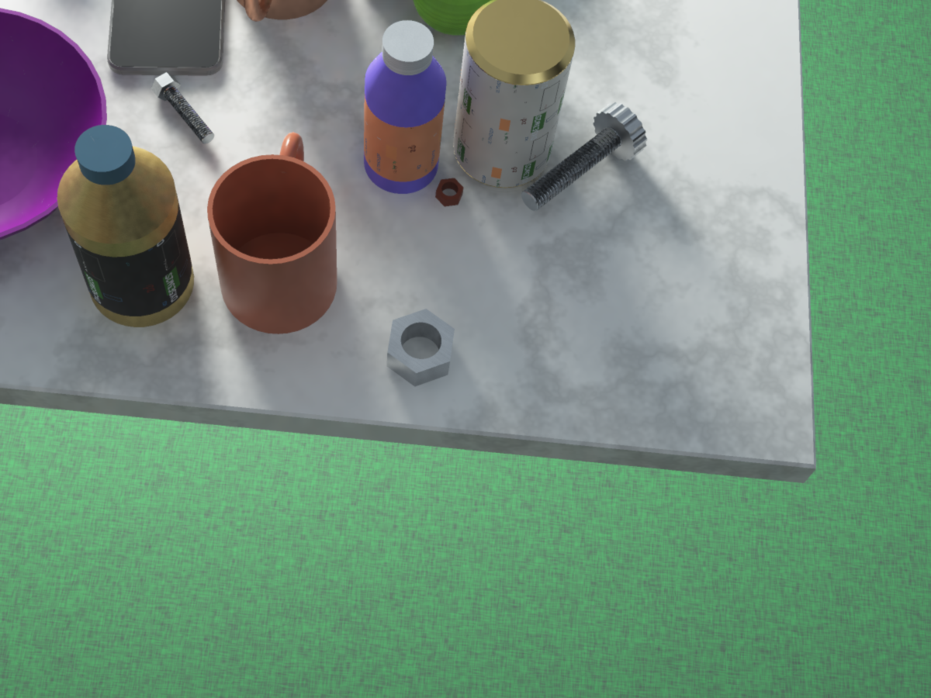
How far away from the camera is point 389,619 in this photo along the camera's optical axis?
5.456 ft

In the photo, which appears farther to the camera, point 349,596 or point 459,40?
point 349,596

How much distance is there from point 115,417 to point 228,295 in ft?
3.135

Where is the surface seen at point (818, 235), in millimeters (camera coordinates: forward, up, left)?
(1941, 159, -494)

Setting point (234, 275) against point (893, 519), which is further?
point (893, 519)

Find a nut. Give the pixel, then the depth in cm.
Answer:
(423,329), 86.3 cm

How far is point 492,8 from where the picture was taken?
2.739ft

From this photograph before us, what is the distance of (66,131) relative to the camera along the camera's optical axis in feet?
2.964

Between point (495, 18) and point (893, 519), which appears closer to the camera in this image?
point (495, 18)

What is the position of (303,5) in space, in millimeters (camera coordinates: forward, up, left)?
(964, 238, 112)

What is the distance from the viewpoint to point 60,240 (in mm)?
883

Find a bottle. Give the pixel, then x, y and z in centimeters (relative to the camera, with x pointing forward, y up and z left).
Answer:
(403,110), at (83.4, 14.3, 3.7)

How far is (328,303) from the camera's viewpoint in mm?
870

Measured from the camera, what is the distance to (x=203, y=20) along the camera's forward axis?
95.5 centimetres

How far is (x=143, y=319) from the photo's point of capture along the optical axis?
2.795ft

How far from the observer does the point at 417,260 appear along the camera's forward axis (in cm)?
89.6

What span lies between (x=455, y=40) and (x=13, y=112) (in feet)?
0.992

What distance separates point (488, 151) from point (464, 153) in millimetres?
27

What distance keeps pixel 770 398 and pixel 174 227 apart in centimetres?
38.0
